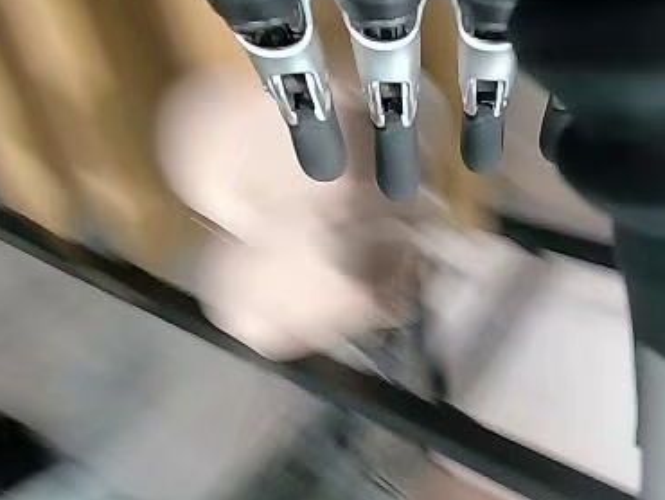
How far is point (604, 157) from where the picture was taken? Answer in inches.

In this image, the depth of point (604, 157) is roughly 2.1 in.

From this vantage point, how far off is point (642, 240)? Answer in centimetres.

The estimated depth of point (642, 240) from the camera is 5.5 cm.

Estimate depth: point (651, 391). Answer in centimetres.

Point (651, 391) is at a depth of 6.4 cm.

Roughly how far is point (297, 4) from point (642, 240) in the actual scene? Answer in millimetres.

Point (297, 4) and point (642, 240) are 61 mm apart.

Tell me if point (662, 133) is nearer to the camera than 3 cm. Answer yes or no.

no

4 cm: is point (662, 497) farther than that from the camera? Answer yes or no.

yes

